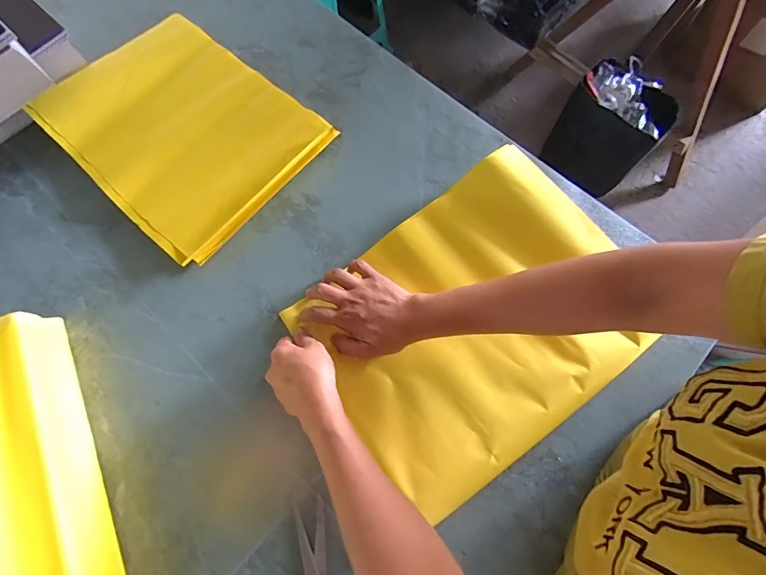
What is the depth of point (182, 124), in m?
0.505
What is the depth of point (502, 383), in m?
0.407
